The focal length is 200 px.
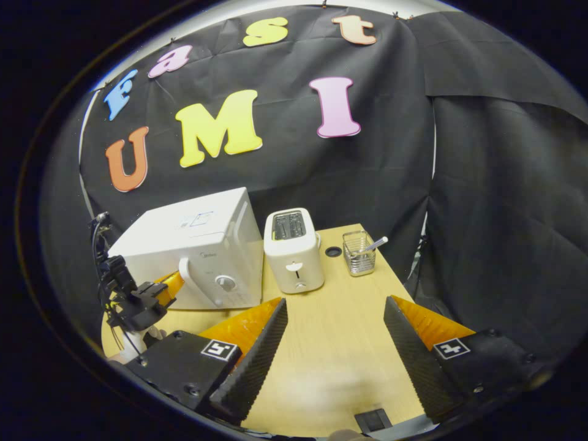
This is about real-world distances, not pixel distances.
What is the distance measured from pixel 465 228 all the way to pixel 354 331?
649 mm

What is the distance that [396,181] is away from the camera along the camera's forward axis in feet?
2.50

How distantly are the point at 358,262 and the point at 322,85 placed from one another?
732mm

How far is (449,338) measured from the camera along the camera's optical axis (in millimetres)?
58

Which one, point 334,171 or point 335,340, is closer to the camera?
point 335,340

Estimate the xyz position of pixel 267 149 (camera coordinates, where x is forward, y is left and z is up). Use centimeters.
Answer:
(71.7, 11.0, 31.0)

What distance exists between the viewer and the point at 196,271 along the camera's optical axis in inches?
15.15

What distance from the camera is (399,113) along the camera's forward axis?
2.003 ft

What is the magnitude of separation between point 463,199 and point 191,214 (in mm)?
948

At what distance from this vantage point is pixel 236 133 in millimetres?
684

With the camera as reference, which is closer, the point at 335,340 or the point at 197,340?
the point at 197,340

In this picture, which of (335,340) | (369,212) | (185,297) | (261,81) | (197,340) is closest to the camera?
(197,340)

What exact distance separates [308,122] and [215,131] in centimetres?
37.5

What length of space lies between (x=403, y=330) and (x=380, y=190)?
0.80m

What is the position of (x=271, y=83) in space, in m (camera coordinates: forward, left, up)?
(0.589, 0.121, 0.606)

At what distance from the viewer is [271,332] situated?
0.10 m

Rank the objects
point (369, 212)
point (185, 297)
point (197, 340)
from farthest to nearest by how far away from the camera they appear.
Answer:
point (369, 212), point (185, 297), point (197, 340)

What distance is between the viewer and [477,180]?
454 millimetres

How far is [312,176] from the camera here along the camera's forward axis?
0.77 meters

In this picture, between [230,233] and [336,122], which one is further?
[336,122]

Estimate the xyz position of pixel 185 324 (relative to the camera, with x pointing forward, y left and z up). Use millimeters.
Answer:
(432, 336, -332)

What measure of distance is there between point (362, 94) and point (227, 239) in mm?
744

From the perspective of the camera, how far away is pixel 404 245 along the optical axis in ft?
3.10
